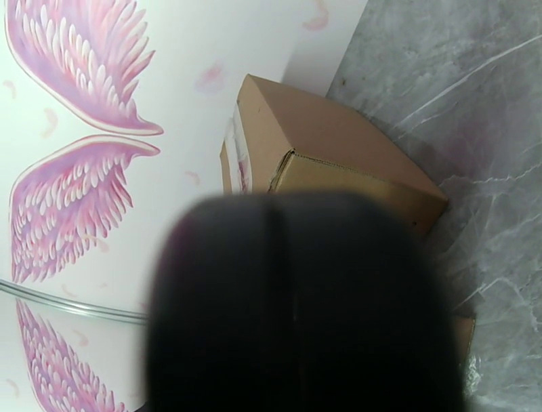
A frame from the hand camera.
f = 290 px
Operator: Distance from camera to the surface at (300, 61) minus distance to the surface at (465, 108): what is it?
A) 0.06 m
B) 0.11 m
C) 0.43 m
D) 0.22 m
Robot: D)
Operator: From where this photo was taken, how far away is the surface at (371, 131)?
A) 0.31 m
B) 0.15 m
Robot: A)
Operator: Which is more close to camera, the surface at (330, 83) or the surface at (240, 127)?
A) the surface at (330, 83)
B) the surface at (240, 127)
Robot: B)
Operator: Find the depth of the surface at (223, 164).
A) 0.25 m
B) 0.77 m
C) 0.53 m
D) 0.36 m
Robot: D)
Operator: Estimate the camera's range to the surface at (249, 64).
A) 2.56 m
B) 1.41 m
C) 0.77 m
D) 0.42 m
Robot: D)
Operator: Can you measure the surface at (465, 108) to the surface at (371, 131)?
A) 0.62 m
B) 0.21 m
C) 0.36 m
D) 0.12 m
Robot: D)
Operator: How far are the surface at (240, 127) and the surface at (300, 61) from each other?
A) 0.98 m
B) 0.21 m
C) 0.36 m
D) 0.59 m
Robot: B)
